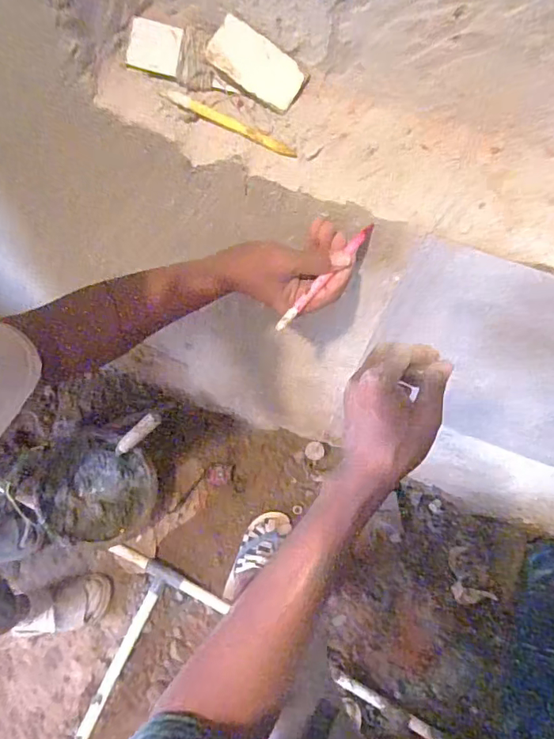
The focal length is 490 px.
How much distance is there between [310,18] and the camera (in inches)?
17.78

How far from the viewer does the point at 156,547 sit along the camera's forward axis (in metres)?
1.279

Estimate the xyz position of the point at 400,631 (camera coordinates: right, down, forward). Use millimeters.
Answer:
(318, 673, 1266)

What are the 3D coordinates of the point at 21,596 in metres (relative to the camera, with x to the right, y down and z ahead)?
(-0.614, 0.545, 1.186)

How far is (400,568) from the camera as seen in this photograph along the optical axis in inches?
51.74

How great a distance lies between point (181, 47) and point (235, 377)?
34.96 inches

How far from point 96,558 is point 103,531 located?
0.247 ft

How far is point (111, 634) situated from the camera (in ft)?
3.915

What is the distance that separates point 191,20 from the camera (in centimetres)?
49.4

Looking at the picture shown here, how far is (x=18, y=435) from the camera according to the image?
1.344 metres

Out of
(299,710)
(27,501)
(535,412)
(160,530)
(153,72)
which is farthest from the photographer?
(160,530)

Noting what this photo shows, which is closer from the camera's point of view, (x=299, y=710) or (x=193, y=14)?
(x=193, y=14)

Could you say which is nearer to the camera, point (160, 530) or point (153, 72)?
point (153, 72)

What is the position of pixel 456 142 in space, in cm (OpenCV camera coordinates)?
(17.3, -21.9, 47.7)

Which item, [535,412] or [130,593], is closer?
[535,412]

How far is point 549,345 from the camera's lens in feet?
1.717

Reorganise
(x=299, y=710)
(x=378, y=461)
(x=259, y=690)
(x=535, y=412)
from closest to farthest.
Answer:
(x=259, y=690), (x=378, y=461), (x=299, y=710), (x=535, y=412)

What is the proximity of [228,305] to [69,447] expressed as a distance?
1.714 ft

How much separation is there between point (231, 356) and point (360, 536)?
23.08 inches

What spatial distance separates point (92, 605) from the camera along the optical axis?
119.6 centimetres

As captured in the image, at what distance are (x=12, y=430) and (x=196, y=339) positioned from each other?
56.8 centimetres

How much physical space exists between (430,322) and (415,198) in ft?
0.484

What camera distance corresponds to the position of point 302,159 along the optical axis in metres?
0.476
